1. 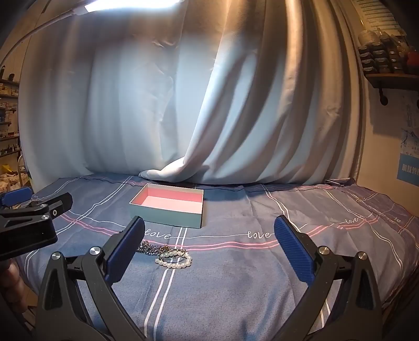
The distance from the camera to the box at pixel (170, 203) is 20.5 inches.
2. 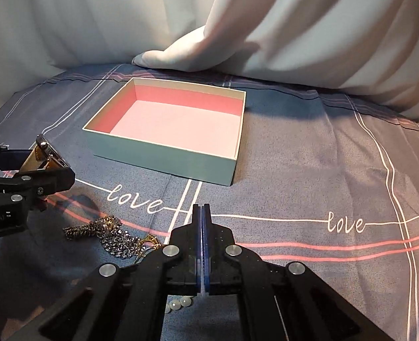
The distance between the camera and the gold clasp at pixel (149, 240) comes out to 7.6 inches.
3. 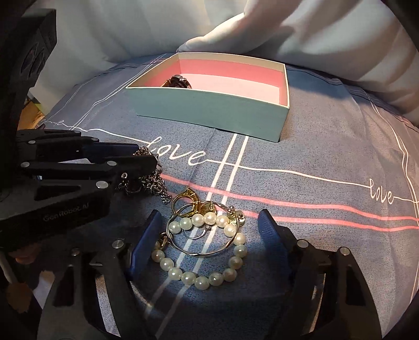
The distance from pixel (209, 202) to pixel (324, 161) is 5.1 inches.
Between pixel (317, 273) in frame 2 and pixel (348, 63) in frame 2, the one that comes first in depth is pixel (317, 273) in frame 2.
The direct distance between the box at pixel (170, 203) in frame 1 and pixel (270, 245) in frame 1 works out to 13.3 inches.
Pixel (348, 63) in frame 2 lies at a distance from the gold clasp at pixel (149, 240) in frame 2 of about 17.8 inches.
